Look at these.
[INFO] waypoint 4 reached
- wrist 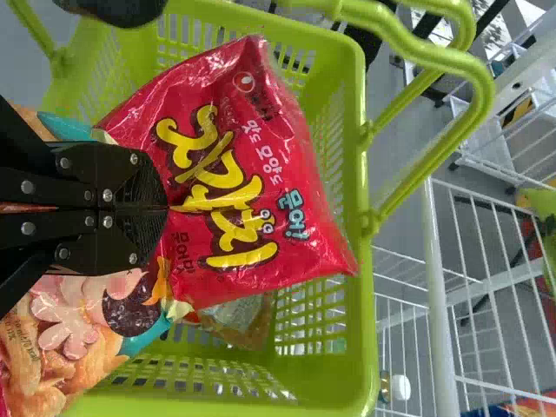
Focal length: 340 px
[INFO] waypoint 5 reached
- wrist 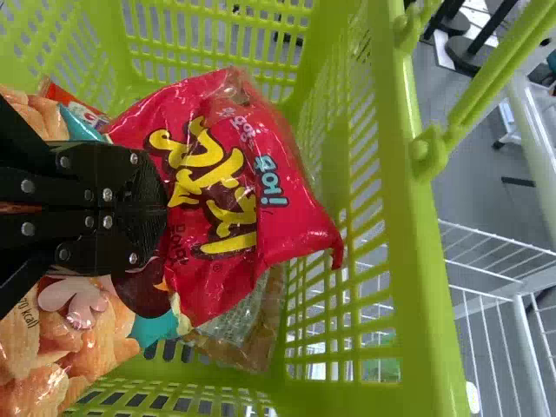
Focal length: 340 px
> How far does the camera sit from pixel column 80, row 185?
Approx. 118 millimetres.
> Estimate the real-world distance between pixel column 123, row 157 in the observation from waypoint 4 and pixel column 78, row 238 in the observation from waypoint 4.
Approx. 38 millimetres.
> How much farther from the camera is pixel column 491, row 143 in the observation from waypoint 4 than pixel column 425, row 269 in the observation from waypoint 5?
1809 millimetres.
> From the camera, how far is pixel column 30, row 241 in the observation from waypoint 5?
Approx. 99 millimetres.
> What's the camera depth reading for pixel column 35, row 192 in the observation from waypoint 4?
Approx. 97 millimetres.
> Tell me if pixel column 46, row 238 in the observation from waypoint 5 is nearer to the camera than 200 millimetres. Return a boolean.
True
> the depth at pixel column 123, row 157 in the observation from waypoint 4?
Approx. 138 millimetres.
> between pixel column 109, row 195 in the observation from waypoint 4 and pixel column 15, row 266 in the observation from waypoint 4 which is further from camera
Pixel column 109, row 195 in the observation from waypoint 4.
